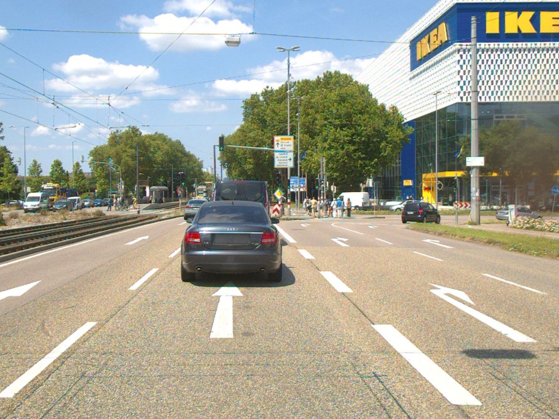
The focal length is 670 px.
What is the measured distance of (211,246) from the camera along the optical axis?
11363 mm

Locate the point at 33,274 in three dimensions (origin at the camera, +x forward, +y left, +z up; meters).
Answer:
(13.04, 4.84, -1.22)

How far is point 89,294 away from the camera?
10.5 m

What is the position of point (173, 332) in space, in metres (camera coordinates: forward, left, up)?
(7.65, 1.22, -1.34)

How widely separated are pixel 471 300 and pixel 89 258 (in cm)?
993

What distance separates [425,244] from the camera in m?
23.0

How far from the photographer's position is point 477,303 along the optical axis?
1014 centimetres

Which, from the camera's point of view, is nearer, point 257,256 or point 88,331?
point 88,331

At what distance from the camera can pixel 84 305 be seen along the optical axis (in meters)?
9.32

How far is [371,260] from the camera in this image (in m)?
16.7

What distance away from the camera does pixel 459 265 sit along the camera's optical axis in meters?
15.9

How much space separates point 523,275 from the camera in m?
14.0

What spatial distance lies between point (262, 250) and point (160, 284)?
6.24 feet

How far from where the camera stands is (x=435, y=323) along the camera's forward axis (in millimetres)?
8484

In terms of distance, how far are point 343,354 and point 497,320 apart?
2881 millimetres

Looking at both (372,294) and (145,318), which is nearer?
(145,318)

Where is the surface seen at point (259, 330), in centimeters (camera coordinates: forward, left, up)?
(780, 23, -134)

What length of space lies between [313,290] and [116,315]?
370cm

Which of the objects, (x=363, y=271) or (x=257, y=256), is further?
(x=363, y=271)

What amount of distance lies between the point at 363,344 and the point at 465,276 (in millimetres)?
6976

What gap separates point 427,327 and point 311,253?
10376mm

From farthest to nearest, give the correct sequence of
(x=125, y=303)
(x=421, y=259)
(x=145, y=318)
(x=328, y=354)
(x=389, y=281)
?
(x=421, y=259) > (x=389, y=281) > (x=125, y=303) > (x=145, y=318) > (x=328, y=354)

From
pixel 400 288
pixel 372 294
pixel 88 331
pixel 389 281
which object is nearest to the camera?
pixel 88 331
